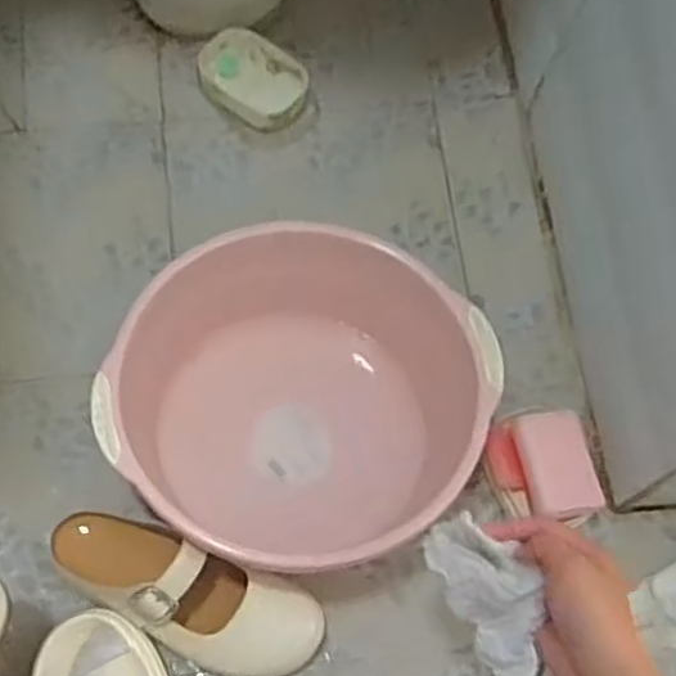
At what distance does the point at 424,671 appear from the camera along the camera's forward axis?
0.709m

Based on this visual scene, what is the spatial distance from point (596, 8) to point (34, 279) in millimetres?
582

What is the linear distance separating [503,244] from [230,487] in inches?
15.99

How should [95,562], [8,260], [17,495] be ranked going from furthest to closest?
[8,260] → [17,495] → [95,562]

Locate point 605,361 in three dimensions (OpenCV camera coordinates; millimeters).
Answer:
(247, 30, 814)

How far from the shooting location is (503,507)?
0.783 m

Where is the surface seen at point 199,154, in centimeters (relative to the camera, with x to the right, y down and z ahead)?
(-15.7, -19.4, 95.4)

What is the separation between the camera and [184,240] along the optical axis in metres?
0.900

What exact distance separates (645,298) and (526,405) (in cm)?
16.0

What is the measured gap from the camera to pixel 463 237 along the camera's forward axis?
3.086 ft

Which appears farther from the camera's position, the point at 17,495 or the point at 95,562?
the point at 17,495

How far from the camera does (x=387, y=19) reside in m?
1.101

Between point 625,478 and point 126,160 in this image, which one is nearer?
point 625,478

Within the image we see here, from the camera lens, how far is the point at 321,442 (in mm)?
775

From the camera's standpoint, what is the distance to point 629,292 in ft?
2.516

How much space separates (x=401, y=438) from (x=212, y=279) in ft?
0.775

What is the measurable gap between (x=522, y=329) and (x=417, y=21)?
427 millimetres

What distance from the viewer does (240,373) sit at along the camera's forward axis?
734mm

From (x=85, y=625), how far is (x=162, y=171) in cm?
51.8

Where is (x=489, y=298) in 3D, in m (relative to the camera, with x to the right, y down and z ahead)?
(0.153, -0.032, 0.904)

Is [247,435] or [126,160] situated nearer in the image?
[247,435]

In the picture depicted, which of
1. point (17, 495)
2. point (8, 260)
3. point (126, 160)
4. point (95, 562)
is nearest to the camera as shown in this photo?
point (95, 562)

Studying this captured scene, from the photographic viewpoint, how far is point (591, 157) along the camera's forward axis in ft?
2.769
